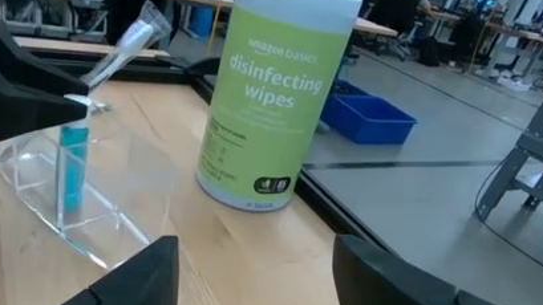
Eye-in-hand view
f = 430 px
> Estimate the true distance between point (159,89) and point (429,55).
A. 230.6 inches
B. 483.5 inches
A. 230.6 inches
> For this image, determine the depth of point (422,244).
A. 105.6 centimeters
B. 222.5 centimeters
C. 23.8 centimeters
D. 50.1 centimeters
B. 222.5 centimeters
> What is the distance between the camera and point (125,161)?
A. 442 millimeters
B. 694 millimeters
A. 442 millimeters
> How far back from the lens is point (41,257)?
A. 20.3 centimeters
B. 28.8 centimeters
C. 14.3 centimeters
B. 28.8 centimeters
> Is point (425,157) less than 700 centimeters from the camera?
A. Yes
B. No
A. Yes
